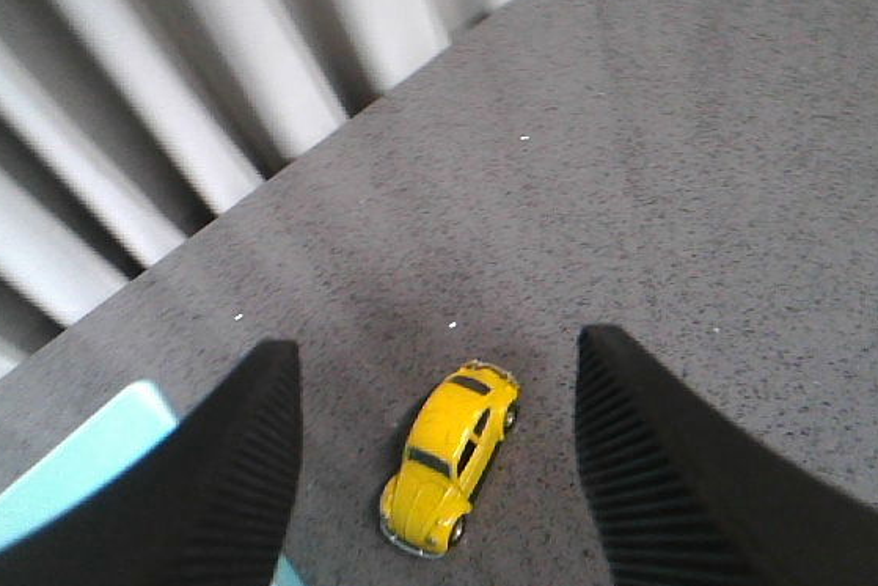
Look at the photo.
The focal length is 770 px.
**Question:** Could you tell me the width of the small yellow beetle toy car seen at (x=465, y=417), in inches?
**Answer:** About 2in.

